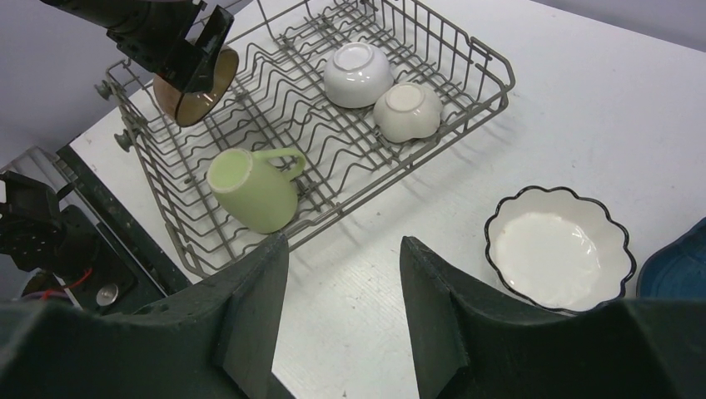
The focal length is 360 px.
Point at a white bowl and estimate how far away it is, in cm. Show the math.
Pixel: (359, 78)
Endpoints: (331, 100), (381, 51)
Apparent size = sqrt((381 - 331)**2 + (100 - 51)**2) = 70 px
Physical size ~ 10.3 cm
Depth = focal length * physical size / apparent size = 360 * 10.3 / 70 = 53.0 cm
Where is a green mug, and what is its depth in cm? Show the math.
Pixel: (253, 191)
Endpoints: (211, 190), (295, 190)
Apparent size = 295 - 211 = 84 px
Physical size ~ 10.3 cm
Depth = focal length * physical size / apparent size = 360 * 10.3 / 84 = 44.1 cm
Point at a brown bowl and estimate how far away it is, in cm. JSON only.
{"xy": [187, 107], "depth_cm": 47.4}
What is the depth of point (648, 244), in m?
0.395
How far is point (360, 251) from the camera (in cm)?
44.9
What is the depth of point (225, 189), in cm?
39.2
